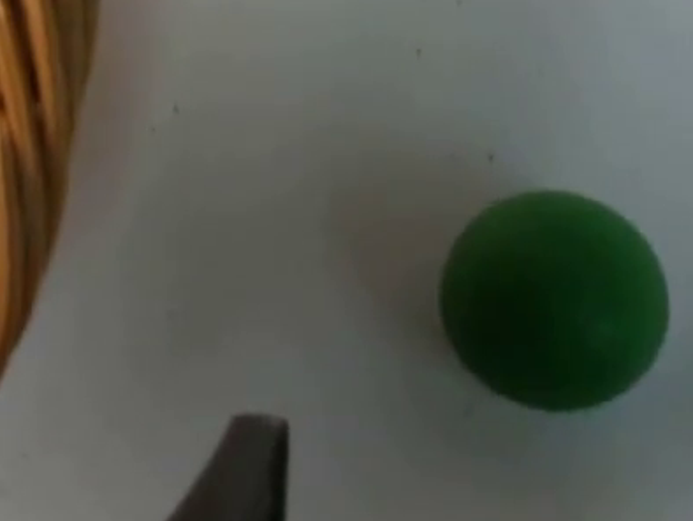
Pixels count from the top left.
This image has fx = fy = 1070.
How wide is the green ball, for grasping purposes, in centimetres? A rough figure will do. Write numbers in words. Four centimetres
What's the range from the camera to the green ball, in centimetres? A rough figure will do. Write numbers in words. Twenty centimetres
